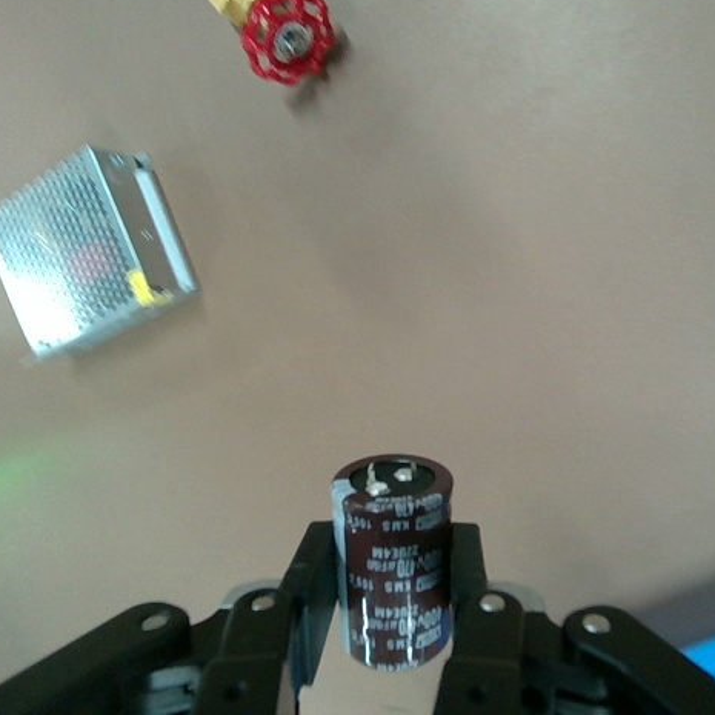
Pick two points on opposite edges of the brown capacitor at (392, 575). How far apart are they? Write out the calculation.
Actual size ≈ 5.2 cm
Endpoints: (392, 455), (392, 671)
Size in the image = 671 - 455 = 216 px
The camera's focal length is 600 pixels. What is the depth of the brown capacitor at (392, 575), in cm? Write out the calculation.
Depth = focal length * actual size / size in the image = 600 * 5.2 / 216 = 14.4 cm
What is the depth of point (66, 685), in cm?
9.2
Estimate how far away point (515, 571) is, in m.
0.351
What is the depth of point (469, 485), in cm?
35.2
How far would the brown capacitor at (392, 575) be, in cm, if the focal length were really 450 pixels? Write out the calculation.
Depth = focal length * actual size / size in the image = 450 * 5.2 / 216 = 10.8 cm
